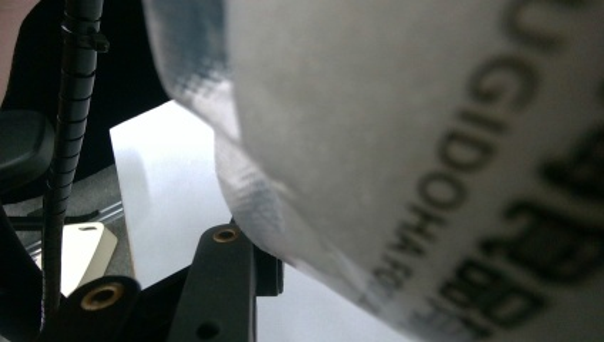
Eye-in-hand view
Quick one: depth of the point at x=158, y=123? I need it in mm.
About 358 mm.
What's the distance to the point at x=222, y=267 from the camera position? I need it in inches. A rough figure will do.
About 3 in.
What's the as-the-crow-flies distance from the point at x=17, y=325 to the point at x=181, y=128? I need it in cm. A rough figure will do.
About 22 cm.
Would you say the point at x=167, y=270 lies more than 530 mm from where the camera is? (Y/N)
N.
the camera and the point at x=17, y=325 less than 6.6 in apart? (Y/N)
N.
